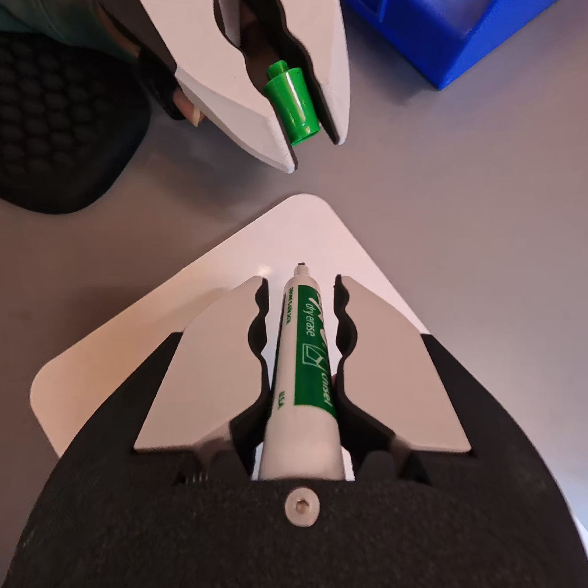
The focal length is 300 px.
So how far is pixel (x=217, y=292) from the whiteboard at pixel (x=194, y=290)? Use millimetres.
Approximately 16 mm.
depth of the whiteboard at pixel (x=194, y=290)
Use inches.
Estimated at 7.9 in.
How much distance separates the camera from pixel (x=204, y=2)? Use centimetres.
Its depth is about 11.6 cm.
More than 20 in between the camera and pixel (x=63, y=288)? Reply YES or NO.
NO.
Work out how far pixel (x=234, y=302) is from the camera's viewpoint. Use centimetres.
Pixel (x=234, y=302) sits about 10.9 cm away.
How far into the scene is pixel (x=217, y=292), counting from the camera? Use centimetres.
20.0 cm from the camera.
